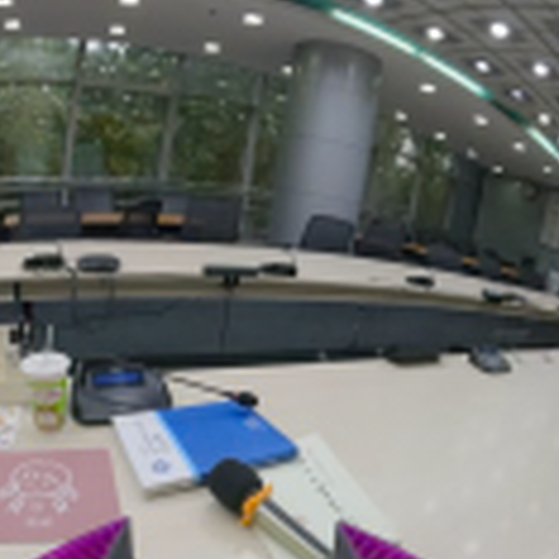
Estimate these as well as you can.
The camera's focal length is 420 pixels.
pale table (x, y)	(465, 437)
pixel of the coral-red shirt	Coral-red shirt not found
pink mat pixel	(45, 494)
